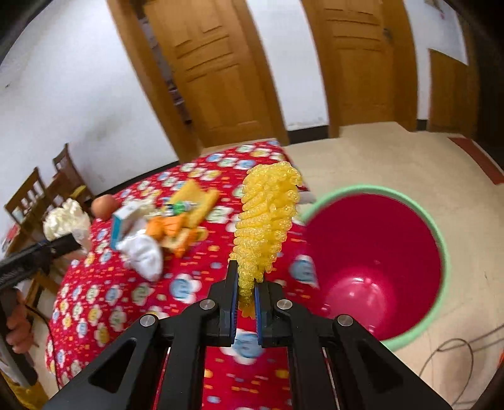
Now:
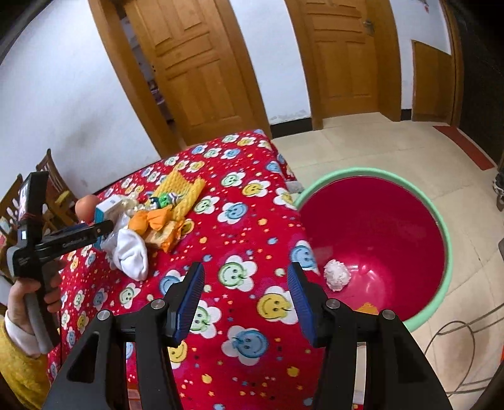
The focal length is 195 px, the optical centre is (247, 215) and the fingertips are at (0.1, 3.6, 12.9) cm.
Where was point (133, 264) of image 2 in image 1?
[147, 266]
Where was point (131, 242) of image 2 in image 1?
[147, 246]
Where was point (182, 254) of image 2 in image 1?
[193, 259]
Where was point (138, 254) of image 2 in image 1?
[153, 257]
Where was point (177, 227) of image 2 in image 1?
[190, 234]
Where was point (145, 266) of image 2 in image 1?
[159, 268]
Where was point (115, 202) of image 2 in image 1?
[132, 209]
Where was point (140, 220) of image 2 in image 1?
[157, 226]
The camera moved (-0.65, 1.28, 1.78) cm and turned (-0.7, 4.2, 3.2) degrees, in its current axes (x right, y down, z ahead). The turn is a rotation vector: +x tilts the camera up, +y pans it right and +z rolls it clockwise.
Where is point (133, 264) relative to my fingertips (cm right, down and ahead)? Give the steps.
Same point in image 1: (147, 266)
Lens distortion: too large to triangulate
Depth by eye ~ 19.4 cm
Right of the camera ~ -13.4 cm
Down from the camera ~ 5.7 cm
Offset = (right, down, depth) - fingertips = (-13.4, 5.7, 19.4) - (0.1, 3.6, 12.9) = (-13.5, 2.1, 6.5) cm
If I closed now, would that point be between the fingertips? no
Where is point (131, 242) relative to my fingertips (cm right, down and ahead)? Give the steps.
Same point in image 1: (147, 246)
Lens distortion: too large to triangulate
Depth by eye ~ 19.8 cm
Right of the camera ~ -13.6 cm
Down from the camera ~ 3.1 cm
Offset = (right, down, depth) - fingertips = (-13.6, 3.1, 19.8) - (0.1, 3.6, 12.9) = (-13.7, -0.5, 6.9) cm
If I closed now, would that point be between the fingertips? no
